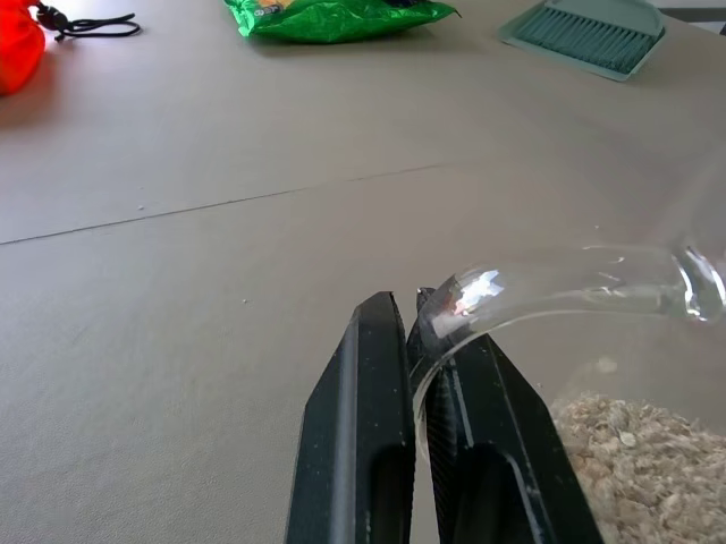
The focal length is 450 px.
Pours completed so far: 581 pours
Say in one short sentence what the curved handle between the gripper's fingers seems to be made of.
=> It seems to be made of clear glass or plastic.
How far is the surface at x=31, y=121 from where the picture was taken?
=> 241 millimeters
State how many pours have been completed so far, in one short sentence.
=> So far, 581 pours have been completed.
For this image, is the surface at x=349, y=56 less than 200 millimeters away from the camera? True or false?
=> False
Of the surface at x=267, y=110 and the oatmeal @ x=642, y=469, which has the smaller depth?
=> The oatmeal @ x=642, y=469
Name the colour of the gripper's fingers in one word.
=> Black
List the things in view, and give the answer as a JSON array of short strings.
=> ["black gripper fingers", "clear container with a handle", "pale flakes", "shiny green bag", "dustpan and brush", "red-orange item with a black cord", "grey-beige surface"]
